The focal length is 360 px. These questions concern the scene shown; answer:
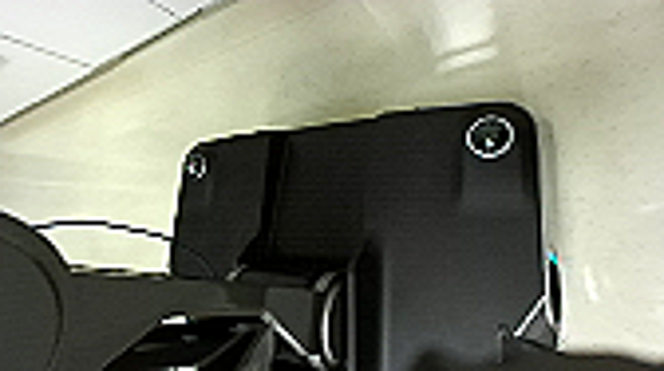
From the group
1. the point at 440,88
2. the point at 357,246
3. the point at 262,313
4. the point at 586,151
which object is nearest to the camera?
the point at 262,313

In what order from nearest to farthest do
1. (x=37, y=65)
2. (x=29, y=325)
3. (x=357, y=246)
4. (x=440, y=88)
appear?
(x=29, y=325) < (x=357, y=246) < (x=440, y=88) < (x=37, y=65)

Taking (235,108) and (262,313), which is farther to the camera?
(235,108)

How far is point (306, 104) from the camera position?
95.1 cm

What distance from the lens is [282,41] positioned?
1007 mm

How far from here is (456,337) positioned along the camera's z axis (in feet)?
1.474

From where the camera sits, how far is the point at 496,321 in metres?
0.436

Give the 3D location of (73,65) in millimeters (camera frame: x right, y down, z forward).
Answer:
(-974, -456, 1350)

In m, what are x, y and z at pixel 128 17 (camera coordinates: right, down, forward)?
(-0.617, -0.513, 1.090)

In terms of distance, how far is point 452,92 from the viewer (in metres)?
0.784

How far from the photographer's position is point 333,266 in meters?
0.518

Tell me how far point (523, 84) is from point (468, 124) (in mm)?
336

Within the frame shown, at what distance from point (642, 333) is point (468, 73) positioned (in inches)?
22.11

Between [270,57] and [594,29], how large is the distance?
758mm

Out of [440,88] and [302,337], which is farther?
[440,88]

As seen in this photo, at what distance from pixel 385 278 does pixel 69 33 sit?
128.9 cm

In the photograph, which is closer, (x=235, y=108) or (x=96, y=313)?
(x=96, y=313)

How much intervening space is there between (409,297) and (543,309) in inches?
6.13

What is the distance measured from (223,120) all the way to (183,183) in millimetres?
404

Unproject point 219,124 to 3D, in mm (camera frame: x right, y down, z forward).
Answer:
(-343, -188, 1099)

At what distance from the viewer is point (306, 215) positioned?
61.8cm

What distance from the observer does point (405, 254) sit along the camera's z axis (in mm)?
485

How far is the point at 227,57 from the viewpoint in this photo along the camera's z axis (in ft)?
3.641
